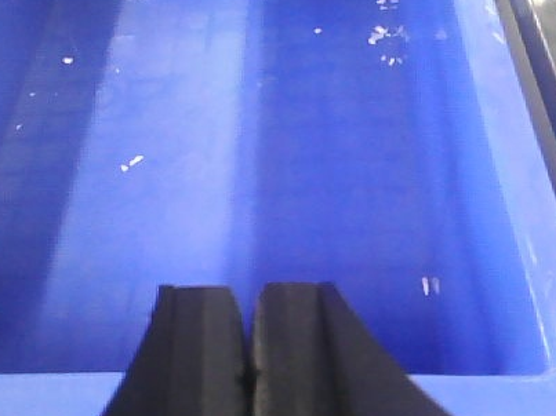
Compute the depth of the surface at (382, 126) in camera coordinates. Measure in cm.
50.6 centimeters.
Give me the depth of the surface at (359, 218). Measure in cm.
45.9 centimeters.
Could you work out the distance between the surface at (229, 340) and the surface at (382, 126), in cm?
42.3 centimeters.
